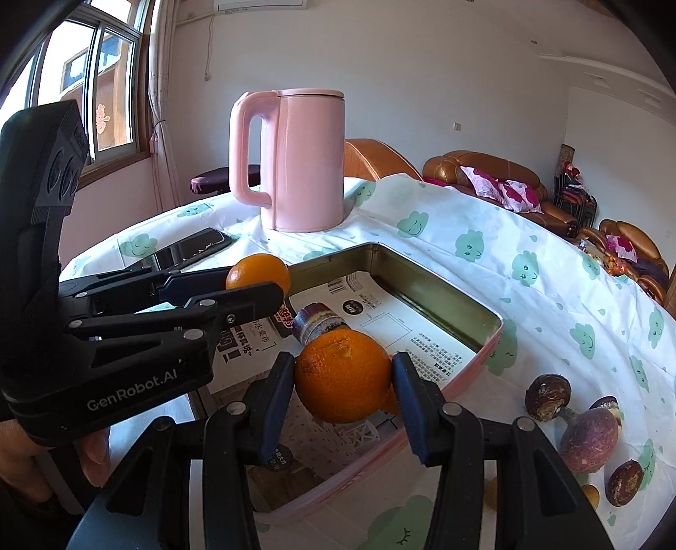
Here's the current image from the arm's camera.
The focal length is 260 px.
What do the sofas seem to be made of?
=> They seem to be made of leather.
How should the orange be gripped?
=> Hold it gently from both sides so it doesn't get squashed or slip.
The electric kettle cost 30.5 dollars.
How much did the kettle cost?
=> 30.5 dollars
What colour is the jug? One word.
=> Pink
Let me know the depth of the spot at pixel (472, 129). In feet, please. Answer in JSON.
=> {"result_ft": 7.4}
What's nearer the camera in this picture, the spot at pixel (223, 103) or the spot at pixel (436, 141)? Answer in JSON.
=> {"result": "spot at pixel (223, 103)"}
